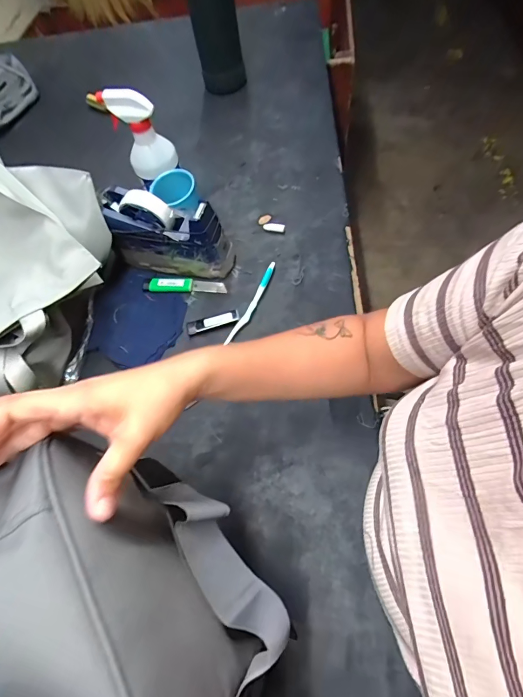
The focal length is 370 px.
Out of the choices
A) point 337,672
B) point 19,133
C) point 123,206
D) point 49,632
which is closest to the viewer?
point 49,632

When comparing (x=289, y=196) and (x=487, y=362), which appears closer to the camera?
(x=487, y=362)

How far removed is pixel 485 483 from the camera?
0.215 meters

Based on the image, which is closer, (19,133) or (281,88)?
(281,88)

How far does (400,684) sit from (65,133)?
120.4 centimetres

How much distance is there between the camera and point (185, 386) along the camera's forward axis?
0.267 meters

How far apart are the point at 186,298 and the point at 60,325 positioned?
18.5 cm

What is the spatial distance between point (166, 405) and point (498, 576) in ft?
0.702

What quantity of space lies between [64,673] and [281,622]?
0.570 ft

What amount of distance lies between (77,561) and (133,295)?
0.445 meters

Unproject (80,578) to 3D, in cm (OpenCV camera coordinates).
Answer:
(-9.9, 12.5, 20.4)

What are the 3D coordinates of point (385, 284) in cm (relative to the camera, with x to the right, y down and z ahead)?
(48.7, -25.4, 147.6)

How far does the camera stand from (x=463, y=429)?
9.09 inches

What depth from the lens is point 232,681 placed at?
0.273 metres

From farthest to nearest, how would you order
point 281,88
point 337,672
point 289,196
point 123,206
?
point 281,88, point 289,196, point 123,206, point 337,672

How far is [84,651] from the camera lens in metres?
0.190

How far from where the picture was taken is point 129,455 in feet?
0.794

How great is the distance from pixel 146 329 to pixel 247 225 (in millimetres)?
252

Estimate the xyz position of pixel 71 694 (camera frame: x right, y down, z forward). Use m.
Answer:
(-0.093, 0.169, 0.184)

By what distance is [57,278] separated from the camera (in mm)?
460

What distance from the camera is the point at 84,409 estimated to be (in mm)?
233

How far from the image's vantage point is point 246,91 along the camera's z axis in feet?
2.710

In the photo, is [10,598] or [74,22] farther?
[74,22]
